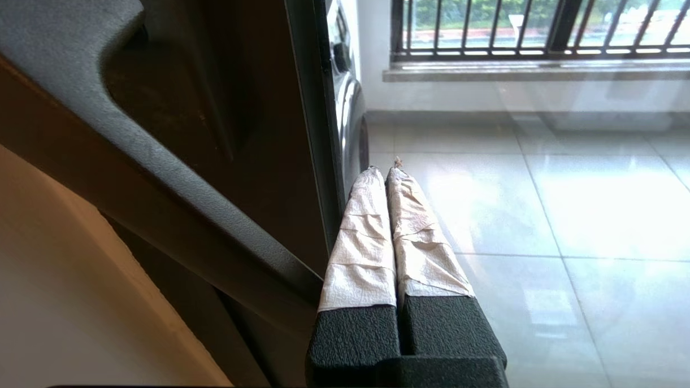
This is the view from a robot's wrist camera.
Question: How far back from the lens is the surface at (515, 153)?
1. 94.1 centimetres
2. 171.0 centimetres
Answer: 2.

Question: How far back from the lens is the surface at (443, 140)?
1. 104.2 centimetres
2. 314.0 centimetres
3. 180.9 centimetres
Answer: 3.

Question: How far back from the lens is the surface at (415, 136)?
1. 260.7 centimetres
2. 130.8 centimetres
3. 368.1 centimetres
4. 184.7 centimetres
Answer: 4.

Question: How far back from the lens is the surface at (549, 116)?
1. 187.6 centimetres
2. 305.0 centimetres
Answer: 1.

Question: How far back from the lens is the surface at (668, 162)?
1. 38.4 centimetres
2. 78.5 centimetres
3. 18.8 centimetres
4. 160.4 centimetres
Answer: 4.

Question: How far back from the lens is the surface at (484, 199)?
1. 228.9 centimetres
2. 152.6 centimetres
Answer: 2.

